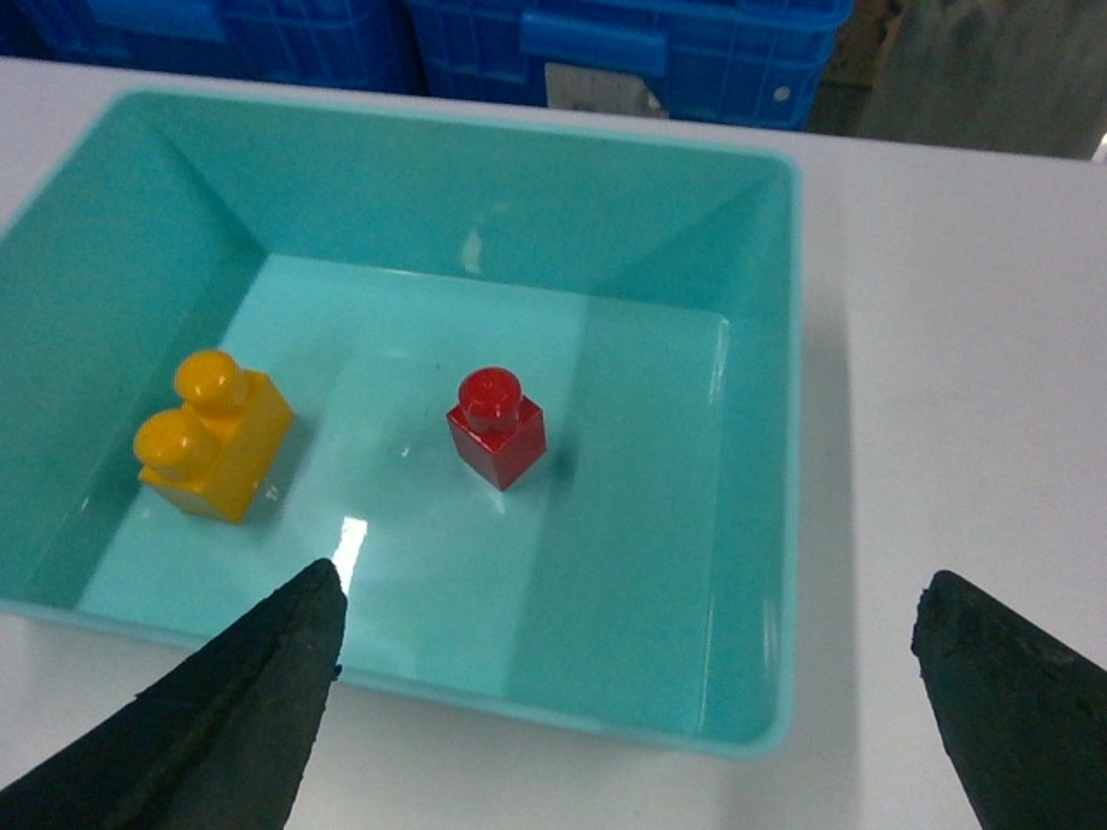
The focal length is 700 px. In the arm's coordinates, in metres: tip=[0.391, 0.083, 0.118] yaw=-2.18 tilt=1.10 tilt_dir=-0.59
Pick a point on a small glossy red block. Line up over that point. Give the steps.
Small glossy red block: pixel (497, 427)
Going straight down, the gripper lands at: (606, 719)
Gap right in the image ≈ -0.043 m
Gap up in the image ≈ 0.119 m
Image right, in the arm's axes = (cos(yaw), sin(yaw)) = (cos(-2.18), sin(-2.18)) = (-0.572, -0.820)
Image up, in the arm's axes = (-sin(yaw), cos(yaw)) = (0.820, -0.572)
Move = gap right · image right + gap up · image up = -0.043 · (-0.572, -0.820) + 0.119 · (0.820, -0.572) = (0.122, -0.033) m
Target = tip + move = (0.391, 0.083) + (0.122, -0.033) = (0.513, 0.050) m
Length of the move = √(0.122² + (-0.033)²) = 0.126 m
Lined up to begin with (within 0.02 m)? 0.126 ≥ 0.02, so no
